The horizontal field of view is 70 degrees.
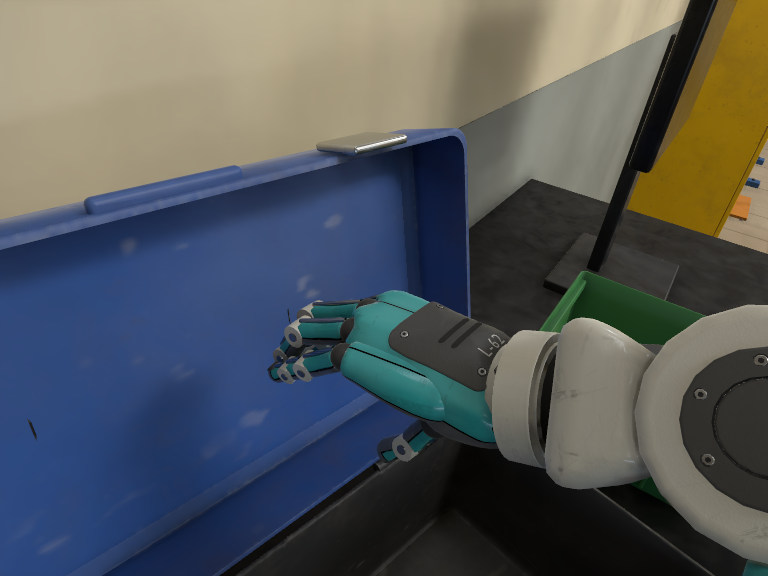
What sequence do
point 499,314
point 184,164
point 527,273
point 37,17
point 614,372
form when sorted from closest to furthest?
point 614,372 → point 37,17 → point 184,164 → point 499,314 → point 527,273

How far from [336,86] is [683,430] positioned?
44.3cm

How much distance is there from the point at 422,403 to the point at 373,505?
236 millimetres

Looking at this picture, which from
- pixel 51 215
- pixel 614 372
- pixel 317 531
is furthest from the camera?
pixel 317 531

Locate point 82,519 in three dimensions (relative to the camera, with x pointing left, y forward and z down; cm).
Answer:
(16.1, 29.4, 12.3)

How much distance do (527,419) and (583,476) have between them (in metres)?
0.02

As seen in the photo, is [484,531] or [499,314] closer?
[484,531]

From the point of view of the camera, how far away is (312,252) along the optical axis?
0.36 metres

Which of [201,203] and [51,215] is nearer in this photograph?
[51,215]

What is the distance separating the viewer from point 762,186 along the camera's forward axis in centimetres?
420.8

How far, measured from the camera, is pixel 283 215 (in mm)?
338

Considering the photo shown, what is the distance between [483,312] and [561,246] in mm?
266

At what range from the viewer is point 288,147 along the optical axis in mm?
476

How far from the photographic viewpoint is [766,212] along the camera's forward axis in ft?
12.43

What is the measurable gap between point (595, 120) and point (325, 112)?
4.044 ft

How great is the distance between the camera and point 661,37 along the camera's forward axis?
1.92 meters

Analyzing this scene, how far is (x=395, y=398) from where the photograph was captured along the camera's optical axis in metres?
0.19

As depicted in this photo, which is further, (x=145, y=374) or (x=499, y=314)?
(x=499, y=314)

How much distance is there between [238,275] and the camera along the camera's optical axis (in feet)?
1.07

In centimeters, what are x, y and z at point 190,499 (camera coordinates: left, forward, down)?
(11.9, 33.9, 13.0)

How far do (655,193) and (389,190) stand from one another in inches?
97.04

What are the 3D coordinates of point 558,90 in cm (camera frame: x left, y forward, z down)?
(-34.7, 109.8, -39.3)

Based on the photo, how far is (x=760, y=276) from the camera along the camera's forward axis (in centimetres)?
91.8
